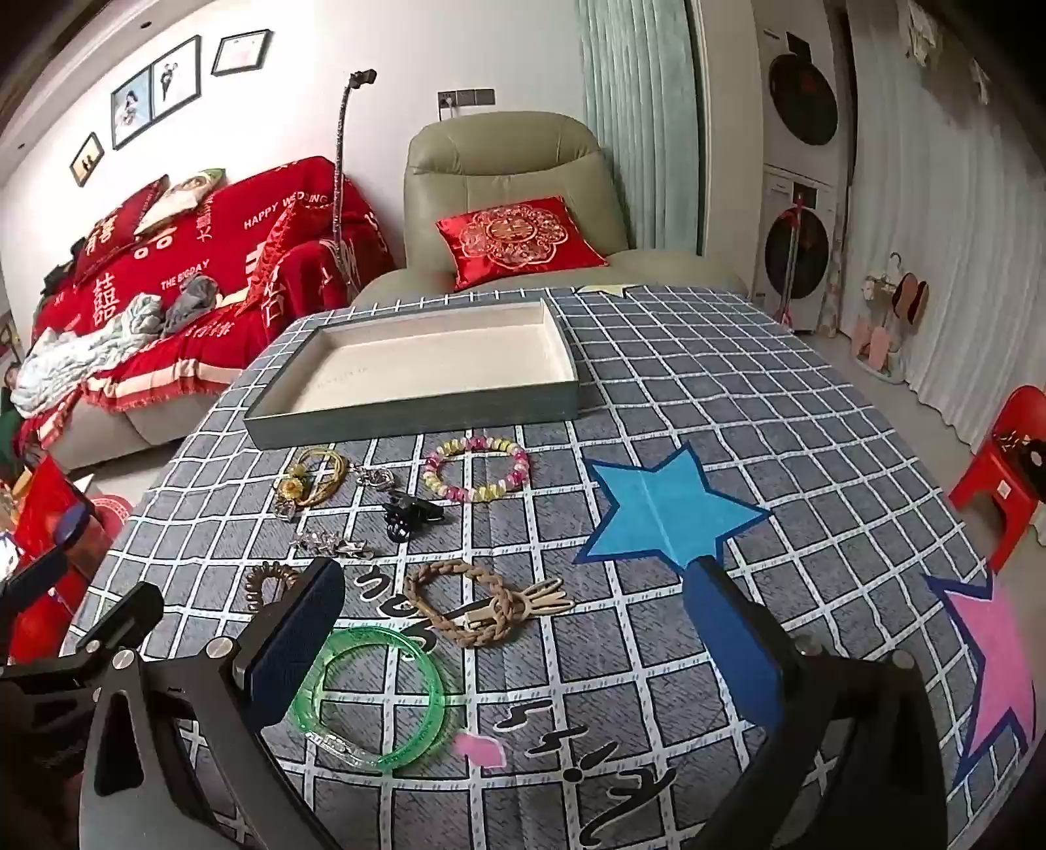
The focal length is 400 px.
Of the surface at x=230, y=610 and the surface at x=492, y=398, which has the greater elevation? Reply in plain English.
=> The surface at x=492, y=398 is higher.
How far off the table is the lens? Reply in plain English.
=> It's 0.185 m up.
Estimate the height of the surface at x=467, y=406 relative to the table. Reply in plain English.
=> It's 0.023 m up.
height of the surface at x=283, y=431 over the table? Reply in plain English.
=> Its height is 0.020 m.
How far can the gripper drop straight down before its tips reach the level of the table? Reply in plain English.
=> The tips are 0.076 m up.
